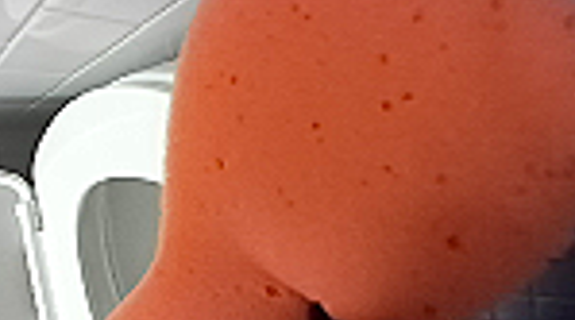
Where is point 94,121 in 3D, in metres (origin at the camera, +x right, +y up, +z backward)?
(-0.175, 0.035, -0.301)

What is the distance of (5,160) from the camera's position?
0.633 metres

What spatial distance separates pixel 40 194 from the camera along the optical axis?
16.08 inches

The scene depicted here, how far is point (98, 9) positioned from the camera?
0.881ft

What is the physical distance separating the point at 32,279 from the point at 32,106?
0.258m

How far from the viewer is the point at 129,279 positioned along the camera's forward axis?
0.453 meters

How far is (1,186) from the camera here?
419mm

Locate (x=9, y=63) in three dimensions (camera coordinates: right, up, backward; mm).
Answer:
(-290, 101, -342)

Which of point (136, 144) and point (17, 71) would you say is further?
point (17, 71)

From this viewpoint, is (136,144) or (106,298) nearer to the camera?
(136,144)

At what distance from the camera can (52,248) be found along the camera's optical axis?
411mm

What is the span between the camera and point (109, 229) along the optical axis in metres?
0.430

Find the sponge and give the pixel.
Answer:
[380, 148]

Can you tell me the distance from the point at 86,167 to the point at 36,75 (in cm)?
15.4

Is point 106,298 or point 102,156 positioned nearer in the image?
point 102,156

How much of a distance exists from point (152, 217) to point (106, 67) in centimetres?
21.0

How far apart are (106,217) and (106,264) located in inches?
2.37

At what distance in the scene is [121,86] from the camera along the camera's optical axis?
271 millimetres
